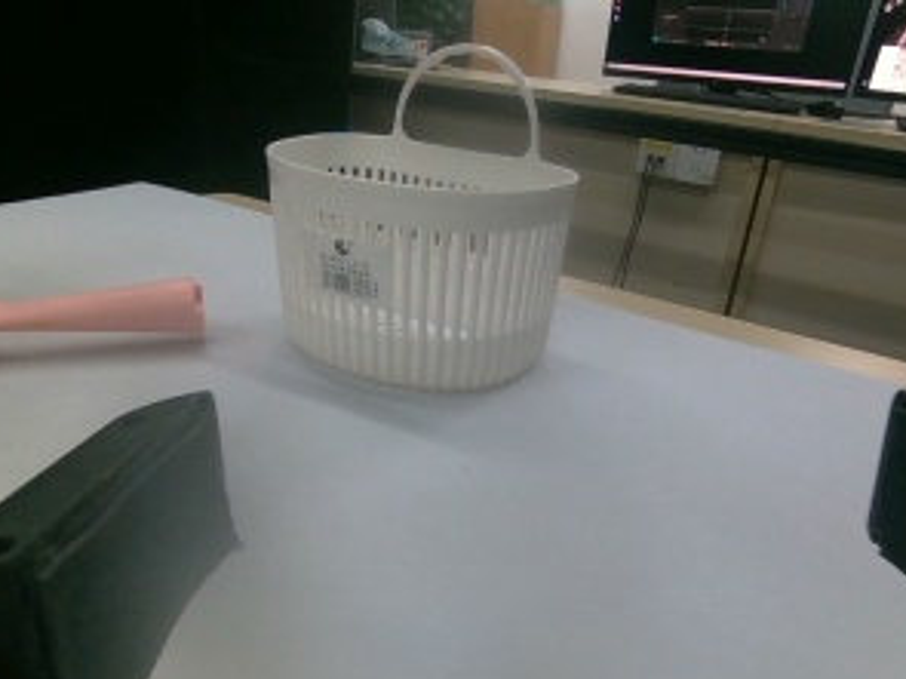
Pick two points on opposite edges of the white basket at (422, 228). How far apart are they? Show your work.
Actual span ≈ 14.2 cm
Edge pixels: (279, 236), (572, 205)
Span in the image = sqrt((572 - 279)^2 + (236 - 205)^2) = 295 px
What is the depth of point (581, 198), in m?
1.541
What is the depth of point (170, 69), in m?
1.146
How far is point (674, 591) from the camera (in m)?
0.222
